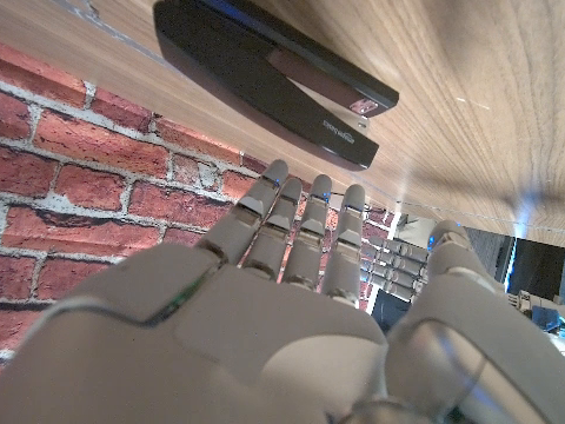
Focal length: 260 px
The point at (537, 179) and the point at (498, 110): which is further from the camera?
That would be the point at (537, 179).
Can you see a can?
No.
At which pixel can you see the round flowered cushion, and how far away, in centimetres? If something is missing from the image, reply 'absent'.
absent
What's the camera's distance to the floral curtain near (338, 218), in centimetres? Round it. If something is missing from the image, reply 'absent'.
absent
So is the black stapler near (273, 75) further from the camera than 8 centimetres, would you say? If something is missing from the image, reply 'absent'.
Yes.
